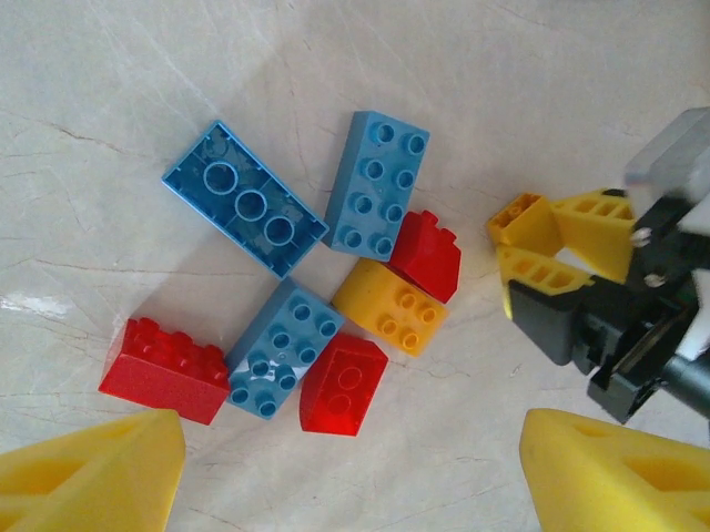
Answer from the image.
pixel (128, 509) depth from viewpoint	7.2 cm
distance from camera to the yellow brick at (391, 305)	22.0 cm
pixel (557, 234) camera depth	24.7 cm
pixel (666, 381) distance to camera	18.1 cm
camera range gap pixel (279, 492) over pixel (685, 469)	18.6 cm
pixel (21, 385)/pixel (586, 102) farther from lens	pixel (586, 102)
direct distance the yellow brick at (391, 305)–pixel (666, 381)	12.2 cm
